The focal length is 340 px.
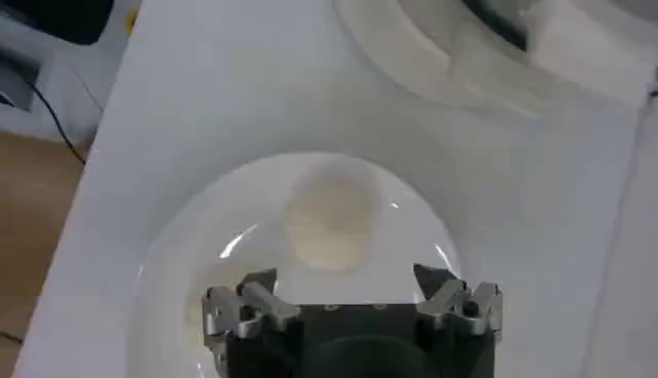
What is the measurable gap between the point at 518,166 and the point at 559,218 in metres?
0.088

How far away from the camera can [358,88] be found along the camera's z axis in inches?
13.39

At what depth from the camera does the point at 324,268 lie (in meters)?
0.324

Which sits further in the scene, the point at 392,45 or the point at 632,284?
the point at 632,284

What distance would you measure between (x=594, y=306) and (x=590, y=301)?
10 mm

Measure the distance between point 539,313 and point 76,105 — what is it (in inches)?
36.34

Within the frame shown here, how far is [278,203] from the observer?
30.5cm

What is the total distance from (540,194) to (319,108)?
0.285m

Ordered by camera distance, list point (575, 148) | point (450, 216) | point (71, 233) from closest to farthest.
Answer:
point (71, 233), point (450, 216), point (575, 148)

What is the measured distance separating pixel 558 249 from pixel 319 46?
368mm

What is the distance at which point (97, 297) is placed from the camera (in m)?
0.280

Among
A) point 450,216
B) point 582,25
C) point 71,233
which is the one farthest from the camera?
point 450,216

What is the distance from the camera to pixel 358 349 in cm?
11.1

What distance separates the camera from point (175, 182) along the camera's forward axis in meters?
0.296

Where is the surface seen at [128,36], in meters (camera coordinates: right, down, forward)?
(-0.445, -0.344, 0.725)

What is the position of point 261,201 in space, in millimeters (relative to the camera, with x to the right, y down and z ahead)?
(-62, 7, 299)

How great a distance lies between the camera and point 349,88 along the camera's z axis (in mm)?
337

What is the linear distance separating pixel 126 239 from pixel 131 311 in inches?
2.40

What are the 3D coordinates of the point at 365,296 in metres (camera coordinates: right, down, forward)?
(0.034, 0.102, 0.335)

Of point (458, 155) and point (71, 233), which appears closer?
point (71, 233)

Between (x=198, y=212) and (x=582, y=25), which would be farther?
(x=198, y=212)

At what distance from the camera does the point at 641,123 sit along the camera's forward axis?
0.440 meters

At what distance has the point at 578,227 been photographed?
0.415 m
